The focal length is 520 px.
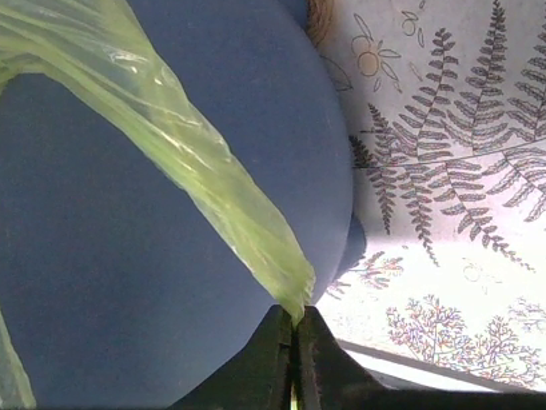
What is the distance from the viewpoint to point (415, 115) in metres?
0.22

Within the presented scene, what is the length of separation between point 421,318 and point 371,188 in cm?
6.9

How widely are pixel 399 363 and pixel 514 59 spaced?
0.538 ft

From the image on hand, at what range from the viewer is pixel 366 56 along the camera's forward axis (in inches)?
8.80

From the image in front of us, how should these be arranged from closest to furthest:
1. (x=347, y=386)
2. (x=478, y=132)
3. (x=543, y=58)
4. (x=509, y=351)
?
(x=347, y=386), (x=543, y=58), (x=478, y=132), (x=509, y=351)

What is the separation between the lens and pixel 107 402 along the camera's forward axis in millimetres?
145

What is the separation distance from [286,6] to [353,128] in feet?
0.20

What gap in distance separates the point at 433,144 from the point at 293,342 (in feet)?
0.43

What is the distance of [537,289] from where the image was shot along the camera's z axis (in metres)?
0.20

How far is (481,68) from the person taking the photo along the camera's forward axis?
0.19 metres

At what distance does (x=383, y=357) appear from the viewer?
27.8 centimetres

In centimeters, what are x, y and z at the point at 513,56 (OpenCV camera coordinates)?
(8.3, -5.1, 18.1)

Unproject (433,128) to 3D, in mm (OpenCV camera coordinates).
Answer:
(65, -31, 212)

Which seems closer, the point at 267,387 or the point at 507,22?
the point at 267,387

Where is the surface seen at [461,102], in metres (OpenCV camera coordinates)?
(0.072, -0.039, 0.200)

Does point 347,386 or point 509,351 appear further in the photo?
point 509,351

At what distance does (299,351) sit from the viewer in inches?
4.05

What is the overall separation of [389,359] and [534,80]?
0.535 feet

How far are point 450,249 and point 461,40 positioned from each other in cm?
8.6

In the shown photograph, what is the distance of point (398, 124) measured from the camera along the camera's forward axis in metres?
0.22

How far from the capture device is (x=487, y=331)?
22.4 centimetres

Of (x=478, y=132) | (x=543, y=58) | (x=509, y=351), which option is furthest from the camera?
(x=509, y=351)
